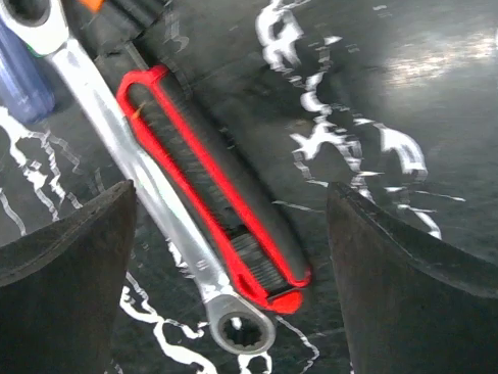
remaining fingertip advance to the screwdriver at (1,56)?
About 7.8 centimeters along the axis.
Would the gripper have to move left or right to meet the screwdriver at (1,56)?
It's left for the screwdriver at (1,56).
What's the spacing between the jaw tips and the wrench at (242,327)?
approx 13.2 centimeters
